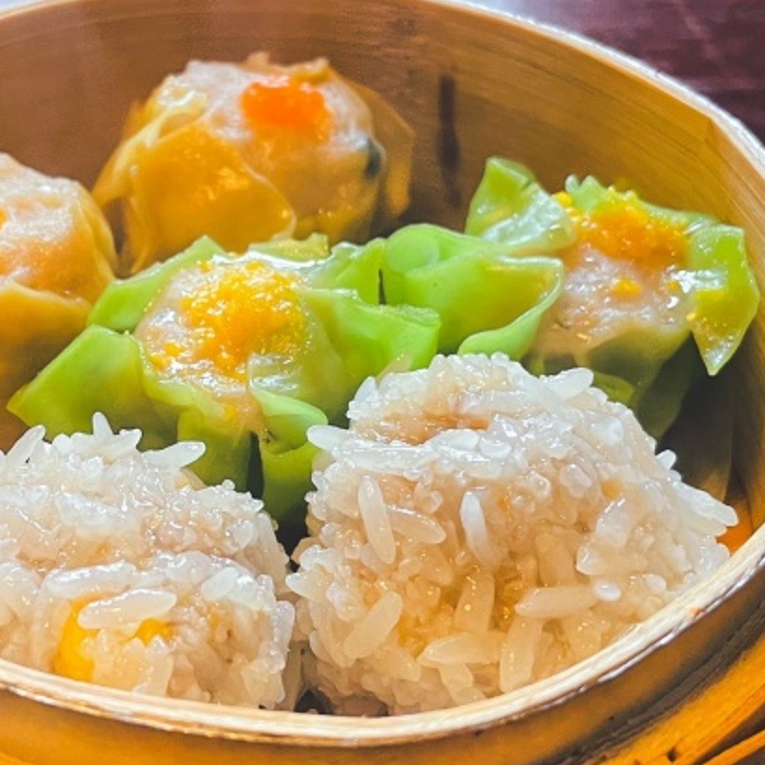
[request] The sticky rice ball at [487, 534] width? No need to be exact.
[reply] 0.05 metres
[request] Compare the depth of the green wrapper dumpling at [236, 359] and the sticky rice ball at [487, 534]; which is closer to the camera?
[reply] the sticky rice ball
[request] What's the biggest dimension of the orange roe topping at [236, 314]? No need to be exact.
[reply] 0.02 metres
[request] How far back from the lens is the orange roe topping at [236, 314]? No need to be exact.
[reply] 0.29 metres
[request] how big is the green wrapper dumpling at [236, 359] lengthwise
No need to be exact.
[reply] 0.06 metres
